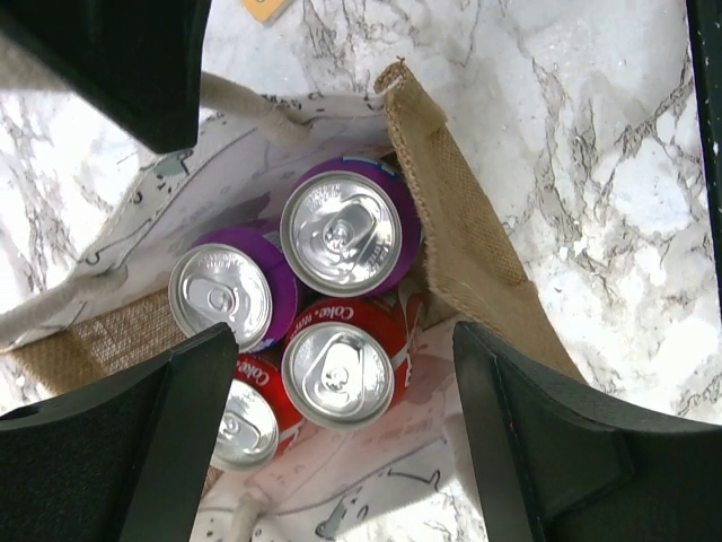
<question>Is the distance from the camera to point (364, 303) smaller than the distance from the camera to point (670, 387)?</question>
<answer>Yes</answer>
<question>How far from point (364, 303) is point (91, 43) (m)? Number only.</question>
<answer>0.145</answer>
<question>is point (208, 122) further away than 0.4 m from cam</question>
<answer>No</answer>
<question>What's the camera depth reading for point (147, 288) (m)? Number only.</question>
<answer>0.250</answer>
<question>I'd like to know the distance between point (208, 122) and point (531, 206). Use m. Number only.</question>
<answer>0.201</answer>
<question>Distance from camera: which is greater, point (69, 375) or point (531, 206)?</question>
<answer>point (531, 206)</answer>
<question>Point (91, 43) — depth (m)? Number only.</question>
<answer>0.087</answer>
